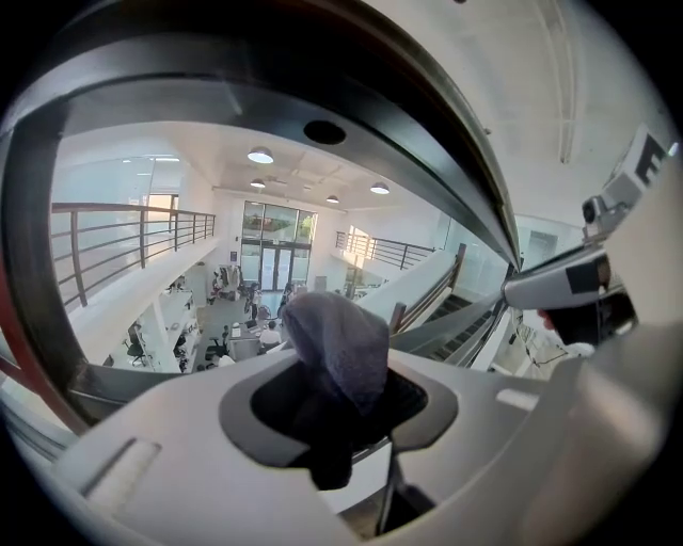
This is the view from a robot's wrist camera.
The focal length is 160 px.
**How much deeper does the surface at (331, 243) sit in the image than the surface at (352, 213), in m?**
1.02 metres.

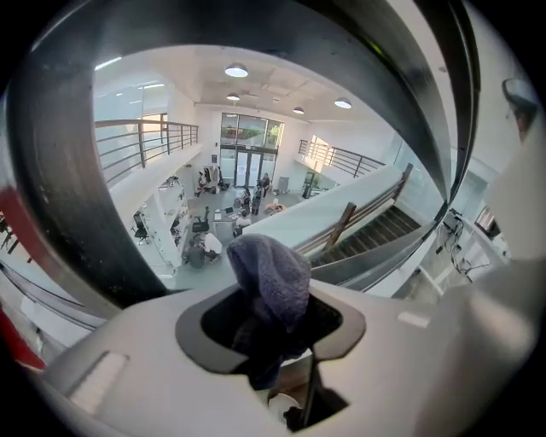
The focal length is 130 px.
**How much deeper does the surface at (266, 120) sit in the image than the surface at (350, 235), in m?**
2.73 metres.

